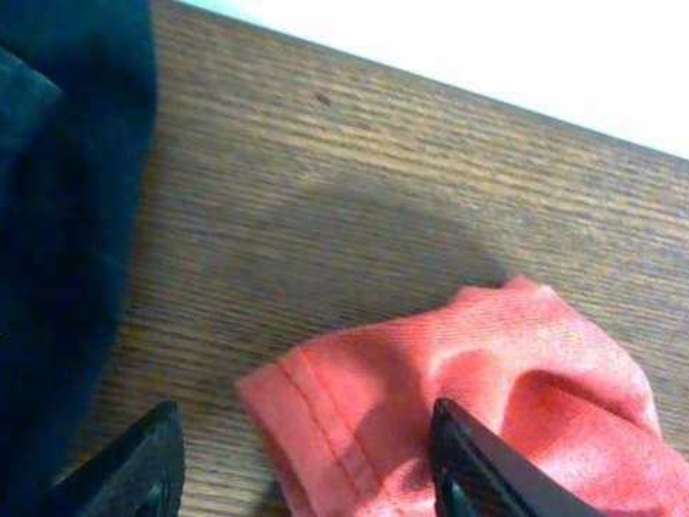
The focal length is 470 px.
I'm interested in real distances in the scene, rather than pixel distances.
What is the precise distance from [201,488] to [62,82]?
9.0 cm

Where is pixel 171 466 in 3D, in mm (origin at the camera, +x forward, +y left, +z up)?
(85, 33, -39)

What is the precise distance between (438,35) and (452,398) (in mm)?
92

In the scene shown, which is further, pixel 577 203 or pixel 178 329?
pixel 577 203

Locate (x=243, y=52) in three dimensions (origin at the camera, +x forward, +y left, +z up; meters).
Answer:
(0.122, 0.027, 0.055)

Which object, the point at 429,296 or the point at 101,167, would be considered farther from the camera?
the point at 429,296

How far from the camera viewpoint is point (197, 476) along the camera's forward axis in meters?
0.104

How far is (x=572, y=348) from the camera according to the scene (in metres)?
0.113

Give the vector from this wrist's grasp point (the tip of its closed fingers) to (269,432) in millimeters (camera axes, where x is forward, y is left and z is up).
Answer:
(3, 8, -3)

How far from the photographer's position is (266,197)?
0.118m

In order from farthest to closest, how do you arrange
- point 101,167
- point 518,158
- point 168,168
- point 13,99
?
point 518,158, point 168,168, point 101,167, point 13,99

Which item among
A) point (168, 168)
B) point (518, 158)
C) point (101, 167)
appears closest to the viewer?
point (101, 167)

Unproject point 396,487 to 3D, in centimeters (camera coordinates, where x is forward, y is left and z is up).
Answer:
(9.5, -1.0, -4.6)

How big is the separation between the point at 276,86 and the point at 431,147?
4.6 centimetres

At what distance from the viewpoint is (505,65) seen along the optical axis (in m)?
0.134

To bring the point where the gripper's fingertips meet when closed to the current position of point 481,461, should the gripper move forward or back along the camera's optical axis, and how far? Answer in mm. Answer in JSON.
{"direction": "back", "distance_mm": 25}

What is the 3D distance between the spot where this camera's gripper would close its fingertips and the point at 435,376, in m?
0.031

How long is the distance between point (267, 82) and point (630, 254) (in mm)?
117

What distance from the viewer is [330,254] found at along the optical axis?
0.395 feet

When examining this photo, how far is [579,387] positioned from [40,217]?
0.121 m

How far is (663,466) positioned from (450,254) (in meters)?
0.066

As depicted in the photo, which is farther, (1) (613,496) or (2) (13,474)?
(1) (613,496)

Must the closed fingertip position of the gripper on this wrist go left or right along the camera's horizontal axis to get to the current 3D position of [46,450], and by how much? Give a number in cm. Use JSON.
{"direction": "left", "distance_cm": 4.5}

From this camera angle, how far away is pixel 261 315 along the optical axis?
0.114m

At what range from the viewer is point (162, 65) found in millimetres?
116

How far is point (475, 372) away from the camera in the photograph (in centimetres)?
10.7

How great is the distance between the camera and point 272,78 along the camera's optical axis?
0.123 meters
